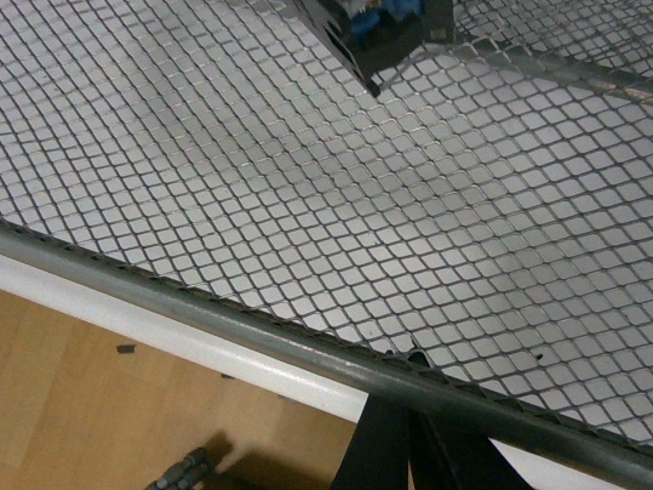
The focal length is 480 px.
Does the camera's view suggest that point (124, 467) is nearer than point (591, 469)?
No

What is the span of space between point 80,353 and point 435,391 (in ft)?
3.333

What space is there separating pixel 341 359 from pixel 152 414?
93.9 cm

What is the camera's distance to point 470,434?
0.072 meters

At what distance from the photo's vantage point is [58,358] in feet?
3.116

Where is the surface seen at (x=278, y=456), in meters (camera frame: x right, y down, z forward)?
(-0.087, 0.381, 0.863)

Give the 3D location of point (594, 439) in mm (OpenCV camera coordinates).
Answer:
(43, 31, 75)

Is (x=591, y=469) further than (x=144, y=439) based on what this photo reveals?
No

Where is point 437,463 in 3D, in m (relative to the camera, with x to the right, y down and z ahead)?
(0.016, 0.032, 0.070)

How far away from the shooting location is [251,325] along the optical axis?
84 millimetres

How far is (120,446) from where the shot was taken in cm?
91.0

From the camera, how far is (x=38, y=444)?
939 mm

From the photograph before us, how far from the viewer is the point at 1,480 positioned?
94.6 cm

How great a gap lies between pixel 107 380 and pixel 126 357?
58mm

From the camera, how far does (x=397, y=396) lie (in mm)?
79

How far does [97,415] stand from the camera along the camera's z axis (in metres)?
0.926

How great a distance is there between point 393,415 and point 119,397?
976 millimetres

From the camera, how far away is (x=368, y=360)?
0.084m

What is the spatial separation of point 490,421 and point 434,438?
1.2 cm
